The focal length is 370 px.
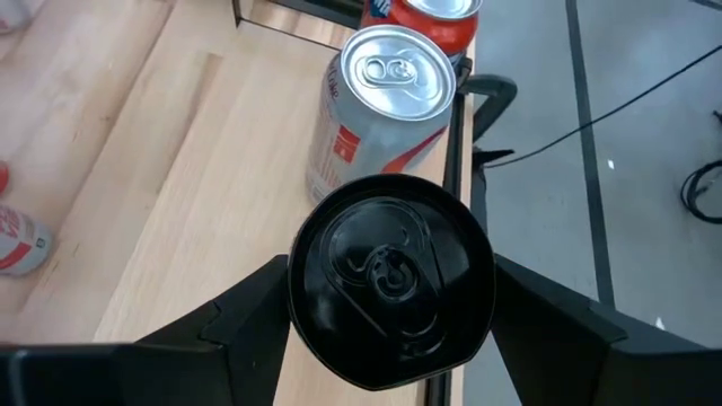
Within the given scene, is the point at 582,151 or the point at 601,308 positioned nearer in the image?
the point at 601,308

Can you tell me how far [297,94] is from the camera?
0.299 m

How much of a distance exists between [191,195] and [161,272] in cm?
5.4

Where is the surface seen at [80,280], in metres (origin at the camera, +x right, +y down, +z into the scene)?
(-0.263, 0.071, 0.344)

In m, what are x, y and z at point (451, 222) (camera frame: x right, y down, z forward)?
(0.025, 0.005, 0.099)

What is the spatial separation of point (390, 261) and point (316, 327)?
0.98 inches

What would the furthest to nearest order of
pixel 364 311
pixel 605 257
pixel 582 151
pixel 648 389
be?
1. pixel 582 151
2. pixel 605 257
3. pixel 364 311
4. pixel 648 389

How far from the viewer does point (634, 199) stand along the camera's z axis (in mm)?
1585

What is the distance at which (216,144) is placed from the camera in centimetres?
26.8

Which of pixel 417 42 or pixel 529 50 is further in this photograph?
pixel 529 50

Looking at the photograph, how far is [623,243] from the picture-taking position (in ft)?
4.847

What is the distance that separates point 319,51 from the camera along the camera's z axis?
32.2cm

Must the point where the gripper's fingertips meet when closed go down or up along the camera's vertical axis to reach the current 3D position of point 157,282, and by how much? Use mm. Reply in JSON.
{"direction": "down", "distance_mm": 29}

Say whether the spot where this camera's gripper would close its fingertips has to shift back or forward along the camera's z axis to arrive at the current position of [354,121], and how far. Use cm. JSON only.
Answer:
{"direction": "forward", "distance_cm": 4.9}

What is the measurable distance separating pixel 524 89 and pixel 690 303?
3.614 ft

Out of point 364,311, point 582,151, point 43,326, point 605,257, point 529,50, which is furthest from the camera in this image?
point 529,50

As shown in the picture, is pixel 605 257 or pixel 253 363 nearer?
pixel 253 363

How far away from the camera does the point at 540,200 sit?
4.824 ft

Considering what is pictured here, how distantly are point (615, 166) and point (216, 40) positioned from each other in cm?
176.9

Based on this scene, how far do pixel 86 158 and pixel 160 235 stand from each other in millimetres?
234

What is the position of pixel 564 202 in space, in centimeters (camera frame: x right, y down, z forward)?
(83.8, -0.9, 149.2)

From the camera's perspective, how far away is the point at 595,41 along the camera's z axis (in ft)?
6.471

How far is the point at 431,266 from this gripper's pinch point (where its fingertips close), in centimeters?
1.6

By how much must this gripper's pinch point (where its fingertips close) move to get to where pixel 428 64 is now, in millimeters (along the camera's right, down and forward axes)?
(21, -83, 59)

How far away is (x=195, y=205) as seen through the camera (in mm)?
248

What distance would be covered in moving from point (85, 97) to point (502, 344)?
49.9 cm

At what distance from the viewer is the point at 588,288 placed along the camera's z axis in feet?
4.463
